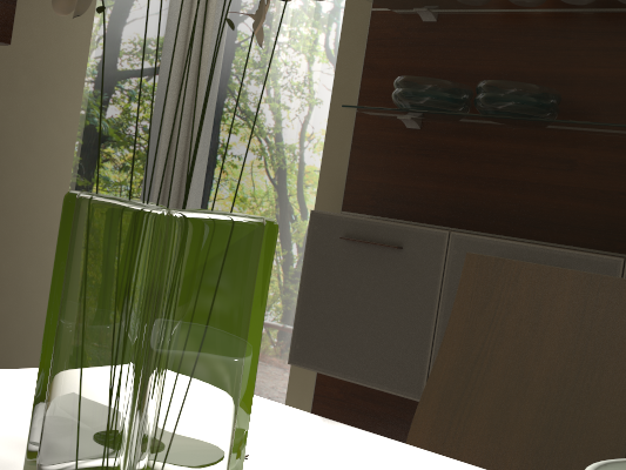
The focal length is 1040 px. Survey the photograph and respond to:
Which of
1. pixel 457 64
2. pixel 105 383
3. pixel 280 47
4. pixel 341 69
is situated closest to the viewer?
pixel 105 383

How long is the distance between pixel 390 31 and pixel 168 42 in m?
1.31

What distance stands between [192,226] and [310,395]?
359 centimetres

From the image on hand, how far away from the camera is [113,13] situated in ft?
15.3

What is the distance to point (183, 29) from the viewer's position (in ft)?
16.2

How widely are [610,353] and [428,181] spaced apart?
239 cm

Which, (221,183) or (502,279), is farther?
(221,183)

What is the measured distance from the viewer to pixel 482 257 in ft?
5.51

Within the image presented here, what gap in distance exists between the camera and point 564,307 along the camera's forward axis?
5.14 feet

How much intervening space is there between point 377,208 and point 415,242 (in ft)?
1.88

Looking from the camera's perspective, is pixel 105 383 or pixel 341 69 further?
pixel 341 69

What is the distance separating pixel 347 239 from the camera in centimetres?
361

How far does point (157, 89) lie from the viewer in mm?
4893

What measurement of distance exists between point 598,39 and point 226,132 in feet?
6.39

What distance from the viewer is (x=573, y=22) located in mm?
3510

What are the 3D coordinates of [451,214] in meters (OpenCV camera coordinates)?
(0.51, -0.08, 3.78)

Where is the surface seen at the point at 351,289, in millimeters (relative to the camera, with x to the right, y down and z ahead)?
(136, 190, 3621)

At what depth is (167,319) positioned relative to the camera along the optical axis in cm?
68

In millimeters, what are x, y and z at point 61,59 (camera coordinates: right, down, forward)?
(-1035, -726, 4355)

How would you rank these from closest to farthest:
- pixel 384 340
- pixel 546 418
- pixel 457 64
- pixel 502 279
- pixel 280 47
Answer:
pixel 546 418 → pixel 502 279 → pixel 384 340 → pixel 457 64 → pixel 280 47

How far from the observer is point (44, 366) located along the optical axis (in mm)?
737

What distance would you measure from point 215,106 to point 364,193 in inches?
45.2

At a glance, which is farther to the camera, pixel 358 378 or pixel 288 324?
pixel 288 324
